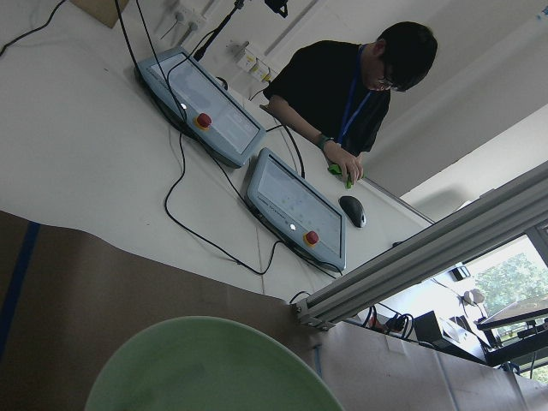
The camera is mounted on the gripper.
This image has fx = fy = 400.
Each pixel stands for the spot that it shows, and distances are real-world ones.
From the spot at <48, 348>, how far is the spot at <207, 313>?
18.4 cm.
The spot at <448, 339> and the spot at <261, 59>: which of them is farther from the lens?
The spot at <261, 59>.
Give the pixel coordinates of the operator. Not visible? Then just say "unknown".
<360, 95>
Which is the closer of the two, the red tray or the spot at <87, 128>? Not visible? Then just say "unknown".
unknown
